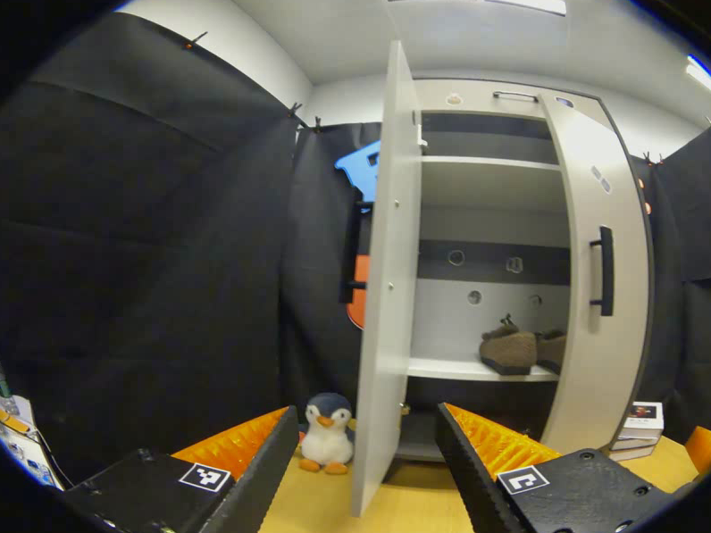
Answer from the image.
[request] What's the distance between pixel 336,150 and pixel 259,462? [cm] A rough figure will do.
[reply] About 120 centimeters apart.
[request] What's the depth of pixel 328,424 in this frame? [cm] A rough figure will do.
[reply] About 52 centimeters.
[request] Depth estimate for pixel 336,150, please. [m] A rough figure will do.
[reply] 1.10 meters from the camera.
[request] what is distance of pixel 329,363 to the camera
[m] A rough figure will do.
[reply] Close to 0.91 meters.
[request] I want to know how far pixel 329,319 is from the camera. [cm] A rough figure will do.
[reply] It's about 93 centimeters away.
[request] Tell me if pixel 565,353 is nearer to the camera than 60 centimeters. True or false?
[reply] True
